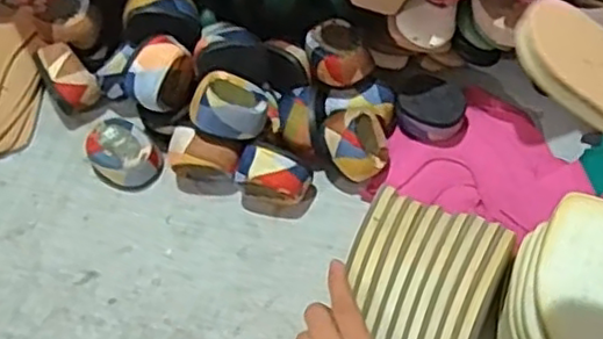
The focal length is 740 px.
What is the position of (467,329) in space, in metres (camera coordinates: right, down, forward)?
(0.115, 0.111, 0.501)

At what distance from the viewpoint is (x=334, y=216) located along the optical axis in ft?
2.130

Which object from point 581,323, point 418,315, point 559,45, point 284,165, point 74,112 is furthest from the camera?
point 74,112

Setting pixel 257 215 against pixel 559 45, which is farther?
pixel 257 215

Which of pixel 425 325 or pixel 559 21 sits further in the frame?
pixel 425 325

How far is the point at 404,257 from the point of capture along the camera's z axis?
1.747 ft

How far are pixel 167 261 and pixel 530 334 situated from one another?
0.309 m

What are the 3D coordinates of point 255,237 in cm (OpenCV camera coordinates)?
(-3.9, 5.9, 64.5)

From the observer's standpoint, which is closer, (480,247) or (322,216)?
(480,247)

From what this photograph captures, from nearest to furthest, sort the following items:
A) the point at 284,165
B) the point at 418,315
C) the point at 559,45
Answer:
the point at 559,45 < the point at 418,315 < the point at 284,165

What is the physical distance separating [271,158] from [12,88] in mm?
274

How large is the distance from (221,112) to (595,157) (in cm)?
32.5

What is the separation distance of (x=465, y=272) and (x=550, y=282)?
63 mm

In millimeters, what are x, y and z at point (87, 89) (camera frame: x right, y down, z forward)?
(-189, -71, 700)

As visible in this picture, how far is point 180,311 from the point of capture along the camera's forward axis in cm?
61.7

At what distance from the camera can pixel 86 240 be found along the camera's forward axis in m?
0.661

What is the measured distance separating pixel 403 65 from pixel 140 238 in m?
0.285

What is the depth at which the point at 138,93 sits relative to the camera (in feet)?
2.136

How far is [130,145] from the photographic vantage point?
669 millimetres

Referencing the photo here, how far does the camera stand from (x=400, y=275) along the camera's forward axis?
20.71 inches

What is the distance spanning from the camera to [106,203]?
0.680 m

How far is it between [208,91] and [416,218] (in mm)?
203

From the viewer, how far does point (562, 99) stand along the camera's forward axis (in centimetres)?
30.1
